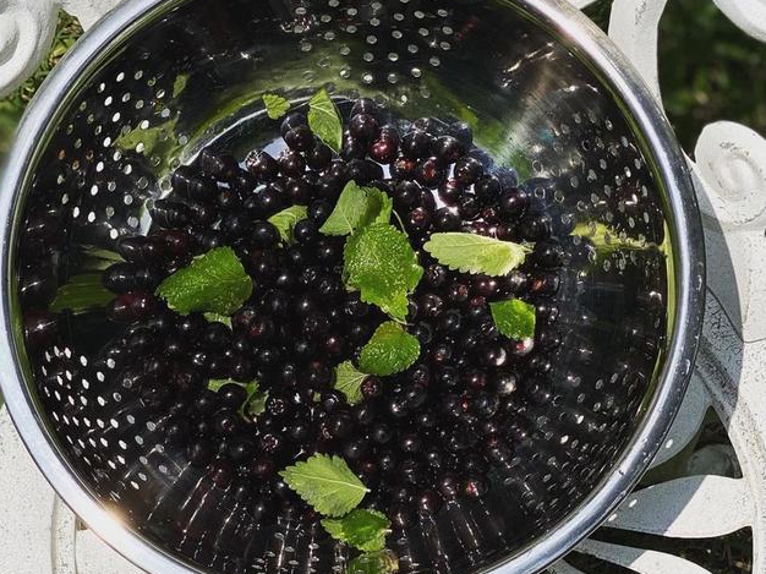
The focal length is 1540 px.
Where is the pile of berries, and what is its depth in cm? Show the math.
Location: (333, 323)
Edges: (120, 323), (557, 309)
Span in pixels = √((557 − 120)² + (323 − 309)²) = 437 px
Real span ≈ 16.1 cm
Depth = focal length × real span ÷ span in pixels = 1540 × 16.1 ÷ 437 = 56.7 cm
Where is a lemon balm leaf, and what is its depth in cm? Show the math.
Location: (475, 253)
Edges: (423, 246), (524, 260)
Span in pixels = √((524 − 423)² + (260 − 246)²) = 102 px
Real span ≈ 3.7 cm
Depth = focal length × real span ÷ span in pixels = 1540 × 3.7 ÷ 102 = 55.9 cm
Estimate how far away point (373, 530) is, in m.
0.55
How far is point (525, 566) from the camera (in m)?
0.50
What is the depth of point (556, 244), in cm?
58.3
